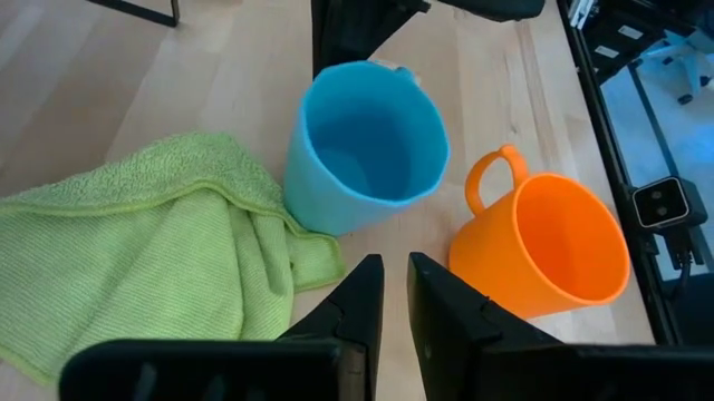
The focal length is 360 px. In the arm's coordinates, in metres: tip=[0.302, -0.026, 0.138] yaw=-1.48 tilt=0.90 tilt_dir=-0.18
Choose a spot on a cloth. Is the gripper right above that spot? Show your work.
Cloth: at (146, 262)
Going straight down, the gripper lands at: (305, 339)
Error right in the image ≈ -0.098 m
Error up in the image ≈ 0.034 m
Image right, in the arm's axes = (cos(yaw), sin(yaw)) = (cos(-1.48), sin(-1.48)) = (0.091, -0.996)
Image up, in the arm's axes = (-sin(yaw), cos(yaw)) = (0.996, 0.091)
Move = error right * image right + error up * image up = -0.098 * (0.091, -0.996) + 0.034 * (0.996, 0.091) = (0.025, 0.101) m
New position = tip + move = (0.302, -0.026) + (0.025, 0.101) = (0.327, 0.075) m
Length of the move = sqrt(0.025^2 + 0.101^2) = 0.104 m
Lined up (within 0.02 m)? 0.104 >= 0.02, so no
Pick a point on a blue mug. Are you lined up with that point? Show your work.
Blue mug: at (363, 145)
Going straight down, the gripper lands at: (305, 339)
Error right in the image ≈ 0.022 m
Error up in the image ≈ 0.123 m
Image right, in the arm's axes = (cos(yaw), sin(yaw)) = (cos(-1.48), sin(-1.48)) = (0.091, -0.996)
Image up, in the arm's axes = (-sin(yaw), cos(yaw)) = (0.996, 0.091)
Move = error right * image right + error up * image up = 0.022 * (0.091, -0.996) + 0.123 * (0.996, 0.091) = (0.125, -0.011) m
New position = tip + move = (0.302, -0.026) + (0.125, -0.011) = (0.427, -0.037) m
Length of the move = sqrt(0.125^2 + (-0.011)^2) = 0.125 m
Lined up (within 0.02 m)? 0.125 >= 0.02, so no
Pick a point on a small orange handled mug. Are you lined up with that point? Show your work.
Small orange handled mug: at (548, 245)
Going straight down, the gripper lands at: (305, 339)
Error right in the image ≈ 0.171 m
Error up in the image ≈ 0.068 m
Image right, in the arm's axes = (cos(yaw), sin(yaw)) = (cos(-1.48), sin(-1.48)) = (0.091, -0.996)
Image up, in the arm's axes = (-sin(yaw), cos(yaw)) = (0.996, 0.091)
Move = error right * image right + error up * image up = 0.171 * (0.091, -0.996) + 0.068 * (0.996, 0.091) = (0.083, -0.164) m
New position = tip + move = (0.302, -0.026) + (0.083, -0.164) = (0.385, -0.190) m
Length of the move = sqrt(0.083^2 + (-0.164)^2) = 0.184 m
Lined up (within 0.02 m)? 0.184 >= 0.02, so no
